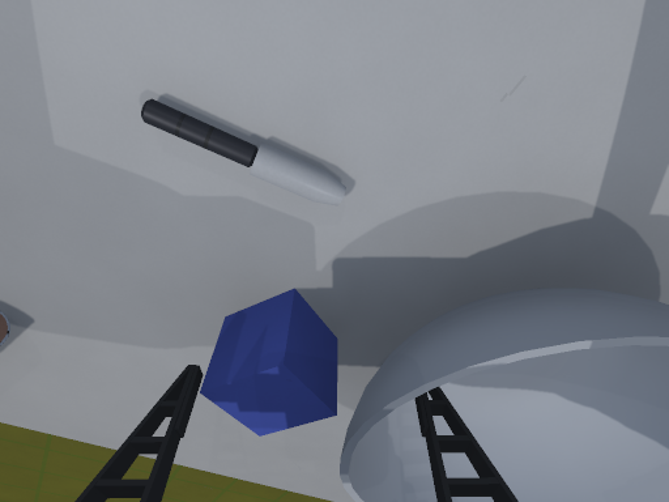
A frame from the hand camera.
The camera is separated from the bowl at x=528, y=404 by seventeen centimetres.
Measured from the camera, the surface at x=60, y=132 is ten centimetres away.
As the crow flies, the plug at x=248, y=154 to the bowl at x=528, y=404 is seventeen centimetres.
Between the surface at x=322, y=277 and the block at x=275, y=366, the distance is four centimetres.
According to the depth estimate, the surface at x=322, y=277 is fourteen centimetres from the camera.
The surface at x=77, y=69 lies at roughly nine centimetres from the camera.
